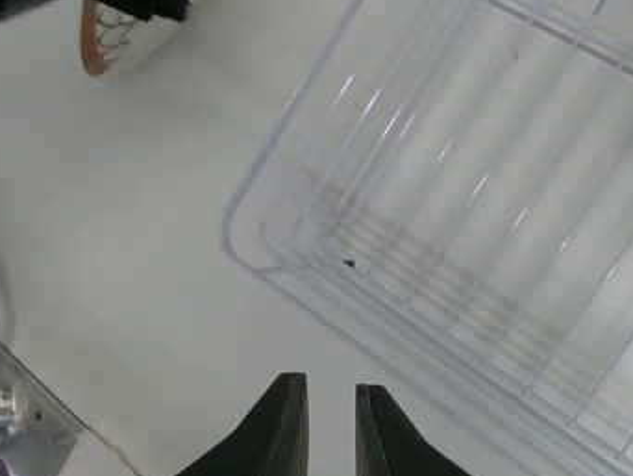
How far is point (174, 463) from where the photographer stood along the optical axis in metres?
0.52

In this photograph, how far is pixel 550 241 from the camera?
1.421 ft

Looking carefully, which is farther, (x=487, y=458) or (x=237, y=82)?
(x=237, y=82)

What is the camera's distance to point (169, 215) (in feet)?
1.79

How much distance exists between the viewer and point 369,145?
48.8 centimetres

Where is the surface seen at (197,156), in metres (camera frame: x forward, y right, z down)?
(0.541, -0.087, -0.059)

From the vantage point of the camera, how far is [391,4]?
0.50 meters

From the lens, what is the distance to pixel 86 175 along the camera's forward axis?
0.58m

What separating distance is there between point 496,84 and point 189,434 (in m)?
0.32

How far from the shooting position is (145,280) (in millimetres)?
546

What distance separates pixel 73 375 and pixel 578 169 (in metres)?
0.40

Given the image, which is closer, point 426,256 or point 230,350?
point 426,256

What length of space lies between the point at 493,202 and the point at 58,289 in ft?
1.13

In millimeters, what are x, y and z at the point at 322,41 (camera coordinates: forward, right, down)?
(509, 5, -134)

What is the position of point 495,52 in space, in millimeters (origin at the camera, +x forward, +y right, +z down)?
(463, 112, -116)

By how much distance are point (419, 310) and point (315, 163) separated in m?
0.12

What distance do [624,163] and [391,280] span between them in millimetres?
157

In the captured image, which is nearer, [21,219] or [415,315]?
[415,315]

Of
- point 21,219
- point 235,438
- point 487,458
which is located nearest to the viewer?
point 235,438

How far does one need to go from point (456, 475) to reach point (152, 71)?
1.703 ft

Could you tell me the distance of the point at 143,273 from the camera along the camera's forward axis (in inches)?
21.54

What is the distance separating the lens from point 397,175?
0.48 m

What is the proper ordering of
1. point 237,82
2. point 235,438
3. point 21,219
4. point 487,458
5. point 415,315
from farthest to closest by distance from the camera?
point 21,219, point 237,82, point 415,315, point 487,458, point 235,438
